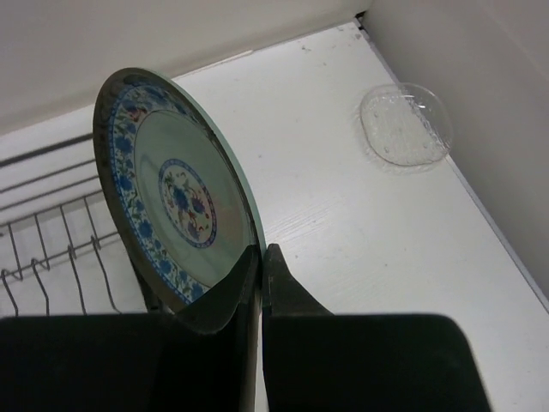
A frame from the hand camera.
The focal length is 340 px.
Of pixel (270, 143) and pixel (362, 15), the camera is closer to pixel (270, 143).
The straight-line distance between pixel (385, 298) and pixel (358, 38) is 43.7 centimetres.
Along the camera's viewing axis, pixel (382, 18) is 60.2 centimetres out.
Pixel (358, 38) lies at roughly 58.5 centimetres from the camera.
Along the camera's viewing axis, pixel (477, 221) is 50.2 centimetres out.
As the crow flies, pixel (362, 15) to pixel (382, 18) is 3.9 centimetres.
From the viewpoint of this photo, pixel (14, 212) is 43.5 centimetres away.
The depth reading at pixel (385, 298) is 45.2 centimetres.
